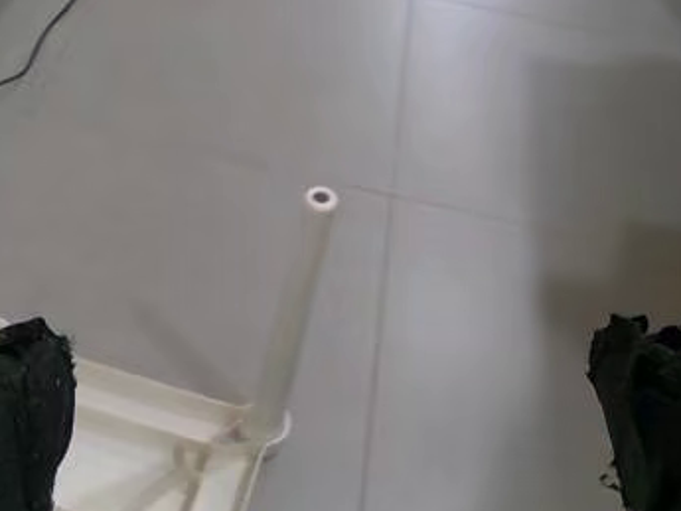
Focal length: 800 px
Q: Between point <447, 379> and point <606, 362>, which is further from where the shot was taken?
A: point <447, 379>
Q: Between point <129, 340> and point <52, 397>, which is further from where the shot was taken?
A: point <129, 340>
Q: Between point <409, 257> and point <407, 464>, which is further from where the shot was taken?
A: point <409, 257>
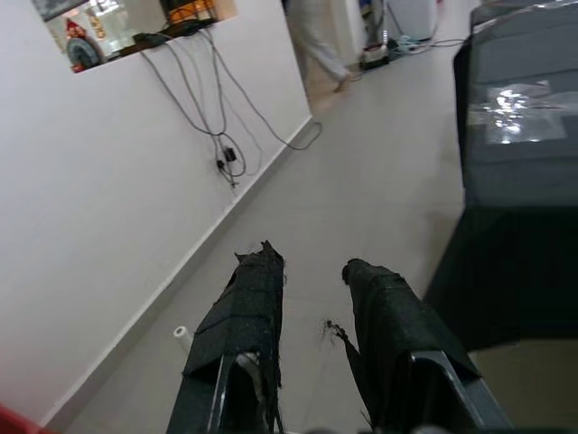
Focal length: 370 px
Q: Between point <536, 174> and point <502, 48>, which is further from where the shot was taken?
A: point <502, 48>
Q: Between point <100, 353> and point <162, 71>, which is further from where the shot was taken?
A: point <162, 71>
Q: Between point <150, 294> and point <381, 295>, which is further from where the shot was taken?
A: point <150, 294>
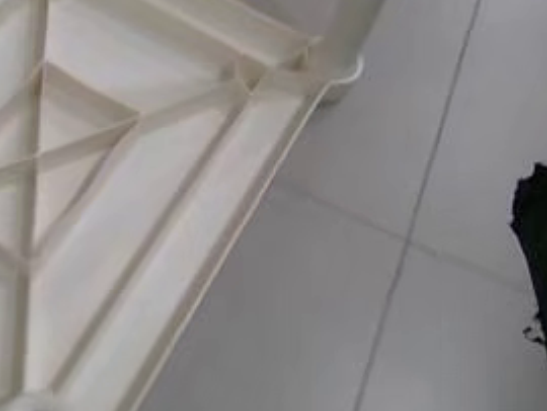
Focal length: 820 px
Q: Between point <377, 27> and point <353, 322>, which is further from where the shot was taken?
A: point <377, 27>
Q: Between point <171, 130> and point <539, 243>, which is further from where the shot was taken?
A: point <171, 130>
